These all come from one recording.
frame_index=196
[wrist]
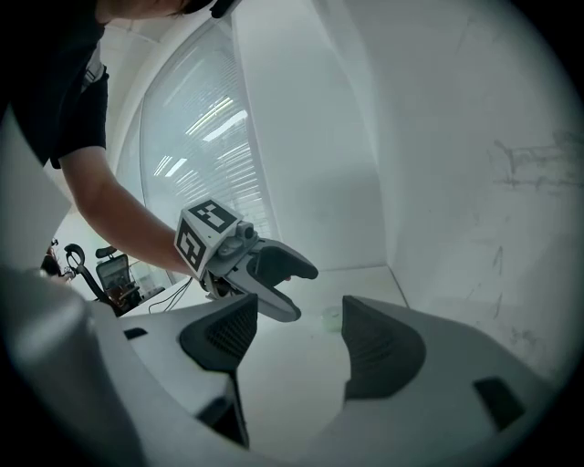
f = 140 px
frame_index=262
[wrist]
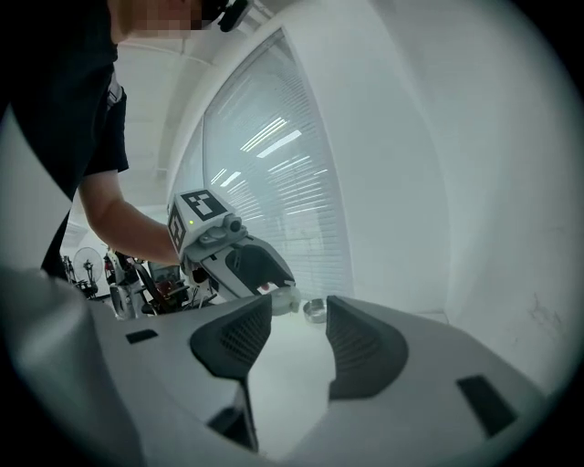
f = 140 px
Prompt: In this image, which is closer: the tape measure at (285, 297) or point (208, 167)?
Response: tape measure at (285, 297)

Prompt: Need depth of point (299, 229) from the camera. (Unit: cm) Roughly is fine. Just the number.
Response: 57

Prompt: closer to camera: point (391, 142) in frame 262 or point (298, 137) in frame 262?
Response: point (391, 142) in frame 262

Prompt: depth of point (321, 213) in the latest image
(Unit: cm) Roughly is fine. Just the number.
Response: 50

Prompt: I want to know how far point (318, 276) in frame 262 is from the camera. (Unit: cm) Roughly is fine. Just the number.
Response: 55

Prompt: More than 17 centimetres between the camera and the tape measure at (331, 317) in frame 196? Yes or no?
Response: yes

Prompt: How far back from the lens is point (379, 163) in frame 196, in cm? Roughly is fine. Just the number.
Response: 26

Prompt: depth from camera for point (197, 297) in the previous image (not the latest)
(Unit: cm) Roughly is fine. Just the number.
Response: 40

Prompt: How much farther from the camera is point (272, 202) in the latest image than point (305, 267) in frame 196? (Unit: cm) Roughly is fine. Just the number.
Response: 43

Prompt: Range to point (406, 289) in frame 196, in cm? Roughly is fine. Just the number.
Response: 20

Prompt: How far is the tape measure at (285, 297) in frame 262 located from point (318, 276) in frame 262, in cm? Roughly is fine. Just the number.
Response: 42

